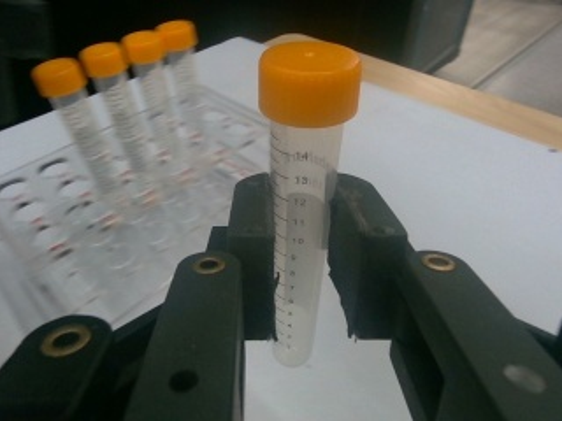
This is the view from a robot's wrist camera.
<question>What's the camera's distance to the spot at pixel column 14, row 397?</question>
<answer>It's about 4.8cm away.</answer>
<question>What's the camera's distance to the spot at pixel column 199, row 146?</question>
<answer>It's about 22.6cm away.</answer>
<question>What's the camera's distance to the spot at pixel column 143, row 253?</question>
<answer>It's about 21.9cm away.</answer>
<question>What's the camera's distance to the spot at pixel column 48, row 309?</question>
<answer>It's about 22.5cm away.</answer>
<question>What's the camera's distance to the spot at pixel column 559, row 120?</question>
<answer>It's about 39.6cm away.</answer>
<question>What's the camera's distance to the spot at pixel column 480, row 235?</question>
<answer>It's about 26.2cm away.</answer>
